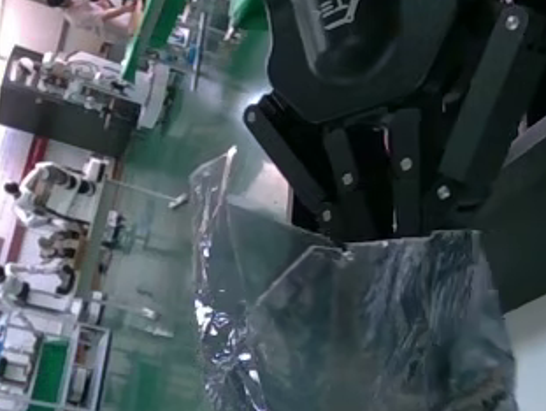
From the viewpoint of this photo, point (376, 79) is 27 cm away.
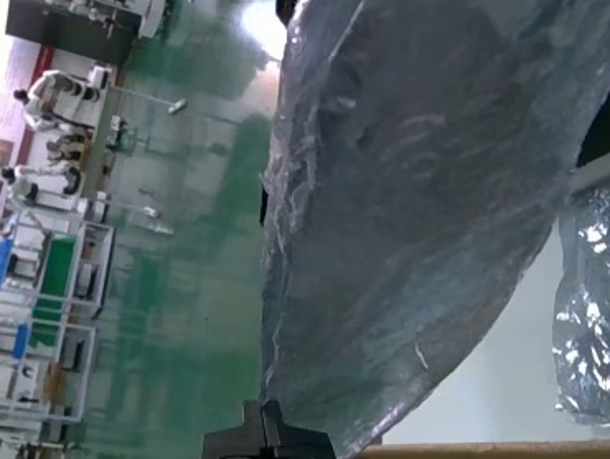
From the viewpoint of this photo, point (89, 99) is 460 cm away.
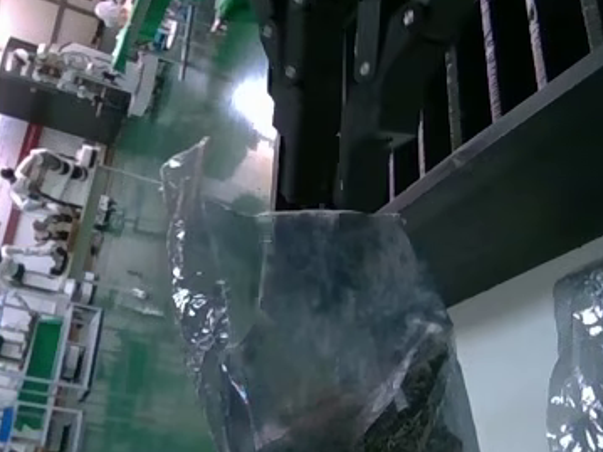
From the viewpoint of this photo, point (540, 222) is 49 cm away.
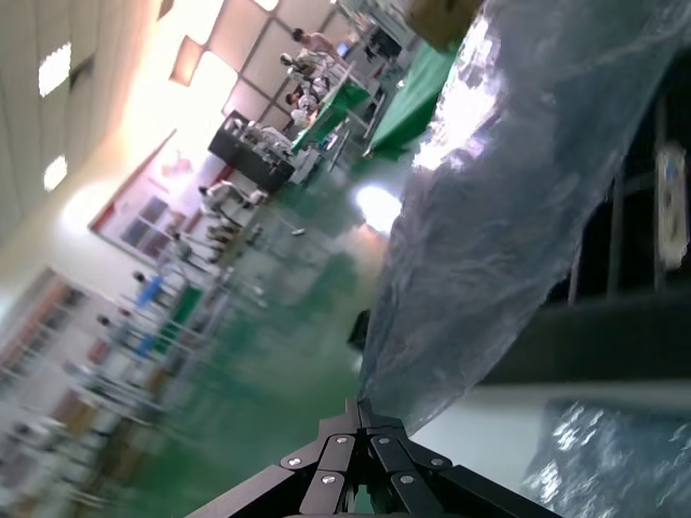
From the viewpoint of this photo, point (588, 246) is 48 cm away.
